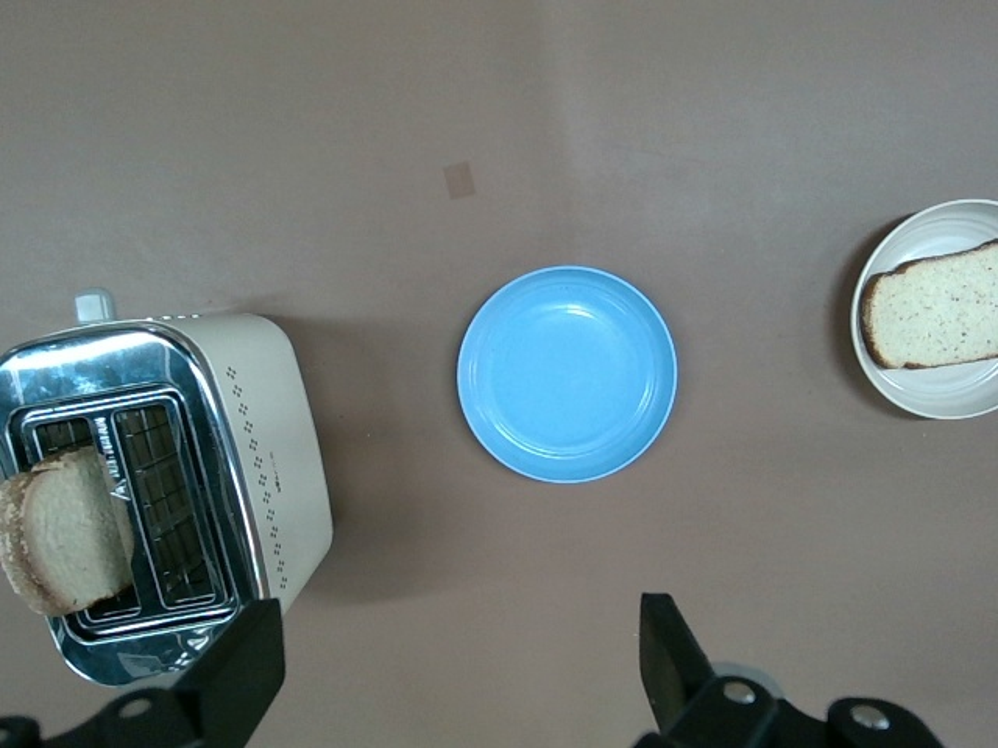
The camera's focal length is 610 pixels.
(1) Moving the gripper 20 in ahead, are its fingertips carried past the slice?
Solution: Yes
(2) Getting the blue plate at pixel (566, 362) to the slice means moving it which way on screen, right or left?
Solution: left
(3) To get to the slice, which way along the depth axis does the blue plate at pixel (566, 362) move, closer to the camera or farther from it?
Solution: closer
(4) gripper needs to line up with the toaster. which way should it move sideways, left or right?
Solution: left
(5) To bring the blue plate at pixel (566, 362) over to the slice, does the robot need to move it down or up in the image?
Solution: down
